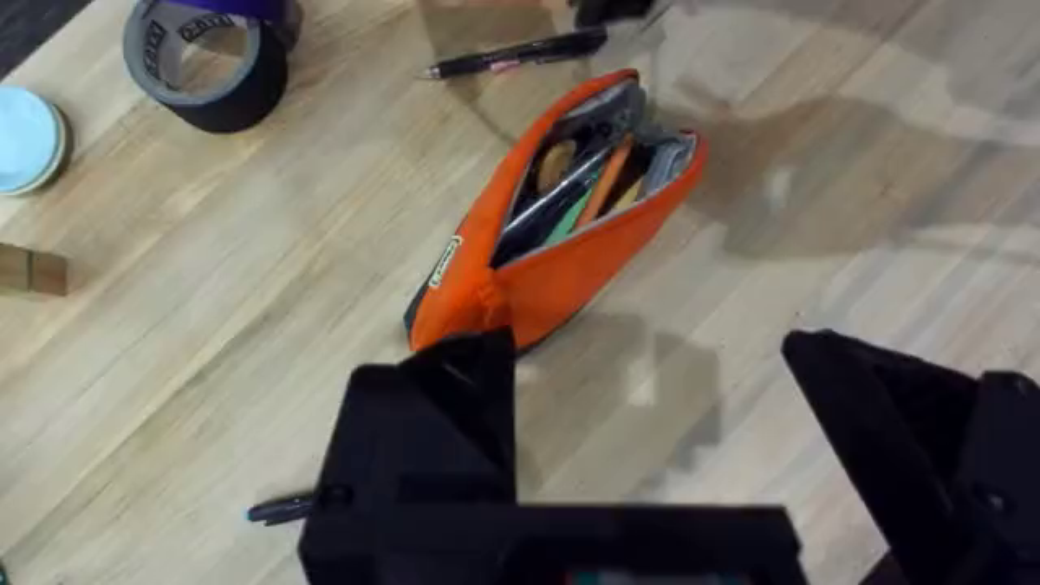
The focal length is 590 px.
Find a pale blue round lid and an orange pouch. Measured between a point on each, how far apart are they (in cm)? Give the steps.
Pale blue round lid: at (30, 140), depth ≈ 42.7 cm
Orange pouch: at (485, 293), depth ≈ 32.7 cm
Gap across the image ≈ 35.1 cm
Depth gap = 42.7 - 32.7 = 10.0 cm
Total distance = sqrt(gap across the image^2 + depth gap^2) = sqrt(35.1^2 + 10.0^2) = 36.5 cm
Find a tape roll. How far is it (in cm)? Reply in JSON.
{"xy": [168, 25], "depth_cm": 42.2}
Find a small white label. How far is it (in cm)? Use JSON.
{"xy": [457, 238], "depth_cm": 37.0}
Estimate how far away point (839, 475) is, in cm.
40.9
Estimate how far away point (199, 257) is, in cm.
42.9
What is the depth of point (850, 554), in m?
0.40
